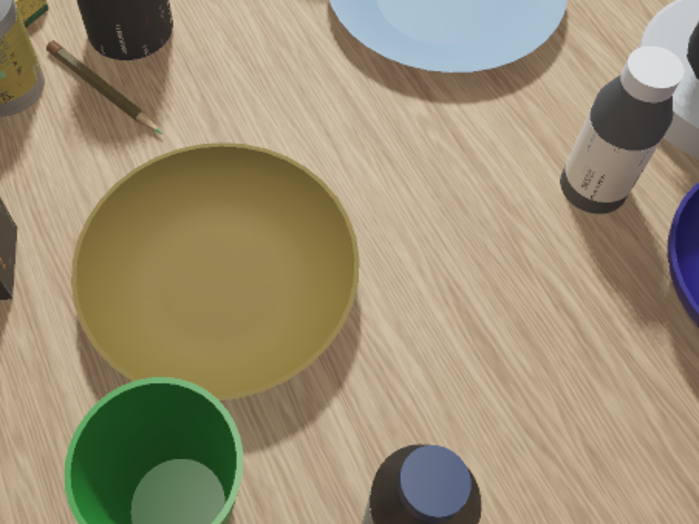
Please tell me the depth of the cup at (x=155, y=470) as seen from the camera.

0.494 metres.

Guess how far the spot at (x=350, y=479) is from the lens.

About 0.501 metres from the camera.

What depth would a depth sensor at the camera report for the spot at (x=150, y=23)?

0.607 metres or so.

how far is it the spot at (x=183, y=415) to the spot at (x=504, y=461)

Somewhere around 0.185 metres.

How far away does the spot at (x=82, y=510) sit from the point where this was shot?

About 0.400 metres.

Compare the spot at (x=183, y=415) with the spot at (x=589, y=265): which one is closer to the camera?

The spot at (x=183, y=415).

